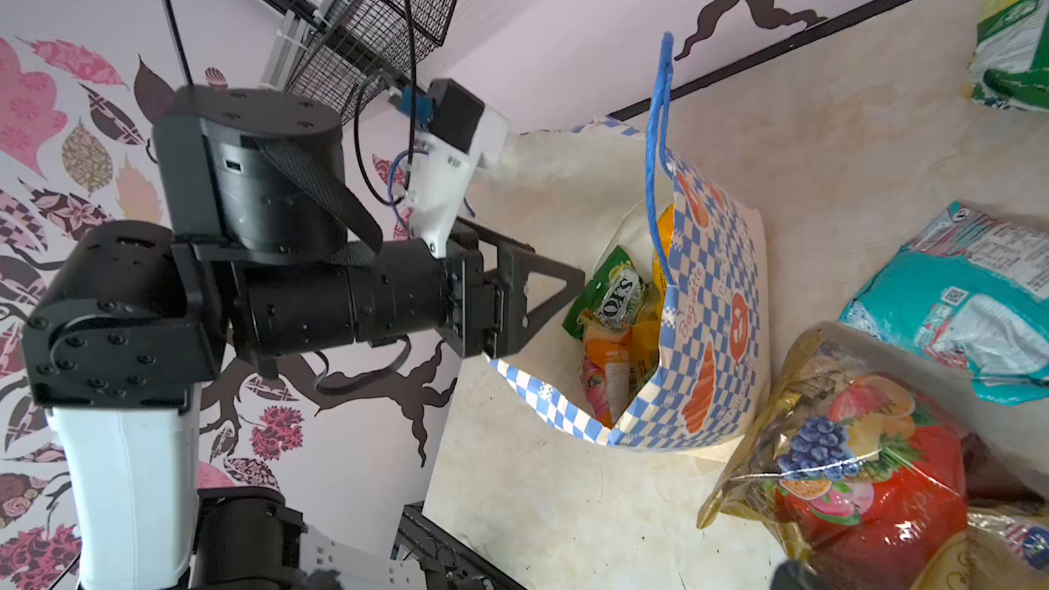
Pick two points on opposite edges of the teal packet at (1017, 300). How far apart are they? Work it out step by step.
Actual size ≈ 13.0 cm
Opposite edges: (989, 400), (1037, 231)
Size in pixels = √((1037 - 989)² + (400 - 231)²) = 176 px
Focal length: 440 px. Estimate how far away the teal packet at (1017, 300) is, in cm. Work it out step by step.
Distance = focal length · actual size / size in pixels = 440 · 13.0 / 176 = 32.5 cm
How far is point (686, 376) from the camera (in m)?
0.296
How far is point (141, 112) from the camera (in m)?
0.597
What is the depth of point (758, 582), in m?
0.420
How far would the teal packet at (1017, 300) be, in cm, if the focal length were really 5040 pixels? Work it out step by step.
Distance = focal length · actual size / size in pixels = 5040 · 13.0 / 176 = 372.3 cm
